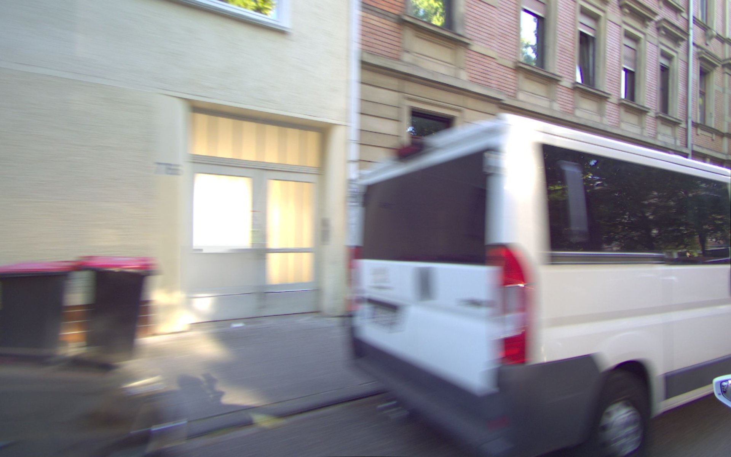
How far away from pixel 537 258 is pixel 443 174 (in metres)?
0.77

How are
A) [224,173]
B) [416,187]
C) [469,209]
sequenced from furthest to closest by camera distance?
1. [224,173]
2. [416,187]
3. [469,209]

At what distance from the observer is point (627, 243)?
93.9 inches

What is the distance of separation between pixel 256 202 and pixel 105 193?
1.98 meters

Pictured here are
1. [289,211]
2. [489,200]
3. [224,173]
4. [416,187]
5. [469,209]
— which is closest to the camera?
[489,200]

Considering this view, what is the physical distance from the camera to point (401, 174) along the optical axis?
2918 mm

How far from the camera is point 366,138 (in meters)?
6.38

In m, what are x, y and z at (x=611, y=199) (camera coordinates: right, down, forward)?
(1.53, -0.19, 2.36)

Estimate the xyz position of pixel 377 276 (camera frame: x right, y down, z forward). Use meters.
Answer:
(0.08, 0.35, 3.06)

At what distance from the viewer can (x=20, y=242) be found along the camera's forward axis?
4214mm

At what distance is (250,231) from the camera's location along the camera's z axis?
5918 mm

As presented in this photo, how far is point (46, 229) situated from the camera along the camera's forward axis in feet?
14.2

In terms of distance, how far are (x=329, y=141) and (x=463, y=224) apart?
4.37 metres

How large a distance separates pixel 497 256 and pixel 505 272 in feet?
0.29

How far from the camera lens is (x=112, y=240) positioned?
4651mm

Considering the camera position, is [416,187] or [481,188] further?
[416,187]

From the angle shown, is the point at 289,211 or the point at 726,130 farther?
the point at 726,130

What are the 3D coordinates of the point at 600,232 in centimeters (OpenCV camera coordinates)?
(140, 1, 226)

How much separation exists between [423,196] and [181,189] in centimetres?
387

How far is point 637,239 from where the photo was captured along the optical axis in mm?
2485

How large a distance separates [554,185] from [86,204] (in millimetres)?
5045

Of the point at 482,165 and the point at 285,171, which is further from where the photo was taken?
the point at 285,171

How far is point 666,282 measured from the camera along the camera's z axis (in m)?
2.60
